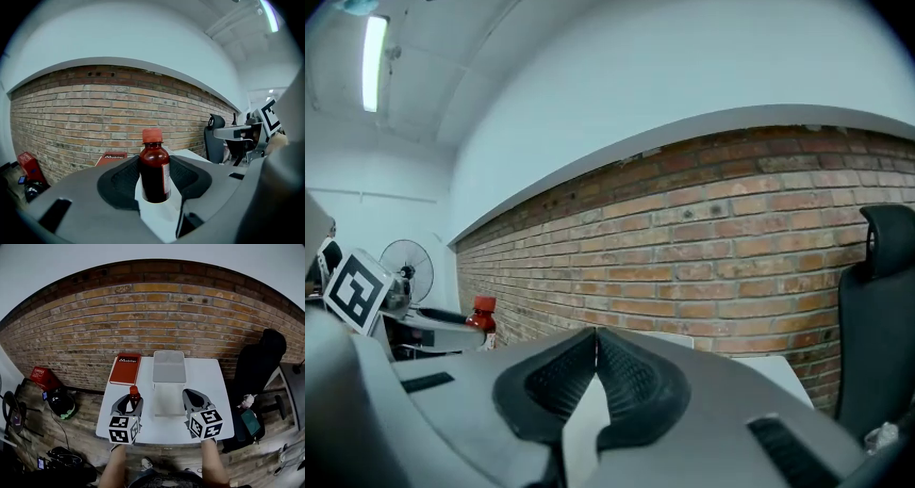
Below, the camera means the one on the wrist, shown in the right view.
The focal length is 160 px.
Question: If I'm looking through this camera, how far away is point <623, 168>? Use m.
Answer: Approximately 0.56 metres.

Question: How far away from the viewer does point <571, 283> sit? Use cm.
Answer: 66 centimetres from the camera.

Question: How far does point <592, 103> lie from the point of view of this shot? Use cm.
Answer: That's 46 centimetres.

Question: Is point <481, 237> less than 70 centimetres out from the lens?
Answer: No

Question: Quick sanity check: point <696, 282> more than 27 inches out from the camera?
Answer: No

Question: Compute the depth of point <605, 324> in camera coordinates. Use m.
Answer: 0.58 metres.

